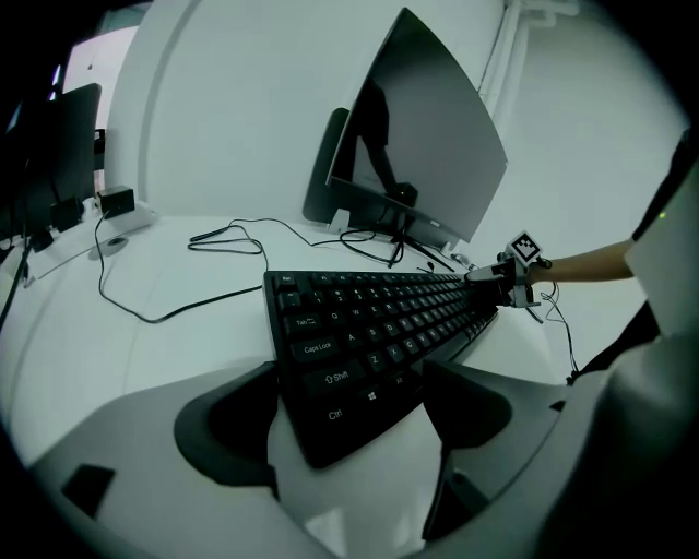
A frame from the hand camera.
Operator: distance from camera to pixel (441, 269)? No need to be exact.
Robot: About 462 millimetres.
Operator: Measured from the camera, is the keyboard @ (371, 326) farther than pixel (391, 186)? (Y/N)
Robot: N
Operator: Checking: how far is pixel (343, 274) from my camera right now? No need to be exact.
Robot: That's 146 millimetres.
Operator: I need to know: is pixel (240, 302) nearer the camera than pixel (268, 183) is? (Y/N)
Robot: Y
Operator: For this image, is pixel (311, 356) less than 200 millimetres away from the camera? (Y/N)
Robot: Y
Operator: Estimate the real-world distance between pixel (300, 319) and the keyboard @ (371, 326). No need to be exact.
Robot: It's about 53 millimetres.
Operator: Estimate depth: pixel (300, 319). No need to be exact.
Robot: It's about 109 millimetres away.
